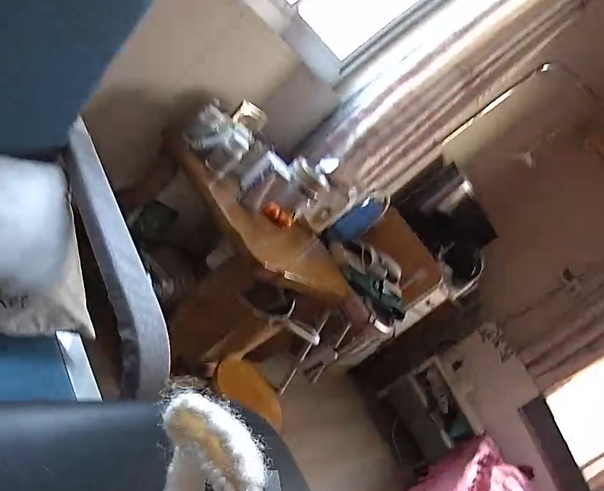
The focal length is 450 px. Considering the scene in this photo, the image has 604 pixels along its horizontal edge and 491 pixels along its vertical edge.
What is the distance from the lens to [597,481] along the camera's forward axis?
2013mm

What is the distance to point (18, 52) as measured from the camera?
556mm

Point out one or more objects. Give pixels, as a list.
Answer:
- cluttered wooden table [298,233]

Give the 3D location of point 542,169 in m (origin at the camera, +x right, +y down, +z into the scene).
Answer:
(1.589, -0.596, 2.626)

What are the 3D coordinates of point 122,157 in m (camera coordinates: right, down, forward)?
(-0.478, -0.264, 1.147)

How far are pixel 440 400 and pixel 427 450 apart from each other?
0.305 metres

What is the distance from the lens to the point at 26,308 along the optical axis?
0.543 m

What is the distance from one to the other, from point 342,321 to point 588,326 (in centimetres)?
176.1

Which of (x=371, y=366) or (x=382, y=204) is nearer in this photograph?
(x=382, y=204)

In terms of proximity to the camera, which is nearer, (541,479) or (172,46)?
(172,46)

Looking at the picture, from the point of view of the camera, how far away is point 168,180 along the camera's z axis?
1.230 metres

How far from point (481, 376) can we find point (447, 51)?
1936mm

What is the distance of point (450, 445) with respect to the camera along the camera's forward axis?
2.274 meters

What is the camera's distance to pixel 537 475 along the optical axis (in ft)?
7.108

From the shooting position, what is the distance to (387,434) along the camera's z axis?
7.778 feet

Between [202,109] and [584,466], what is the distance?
9.038 ft

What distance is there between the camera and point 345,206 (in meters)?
1.437
